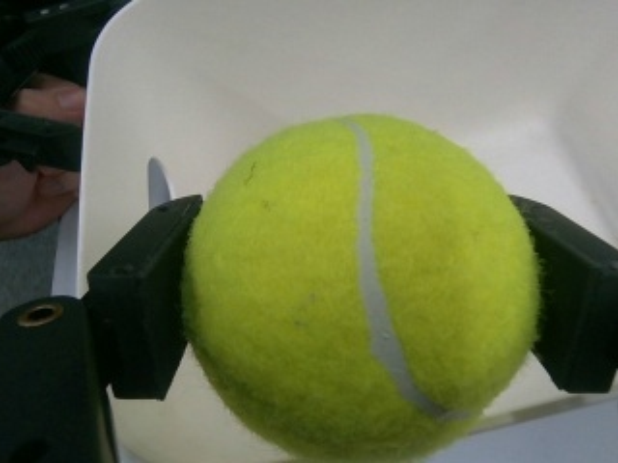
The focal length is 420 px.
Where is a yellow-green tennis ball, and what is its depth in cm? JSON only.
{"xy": [360, 290], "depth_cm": 6.5}
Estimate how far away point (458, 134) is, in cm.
27.9
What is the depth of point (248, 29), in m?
0.19
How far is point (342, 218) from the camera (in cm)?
6.7
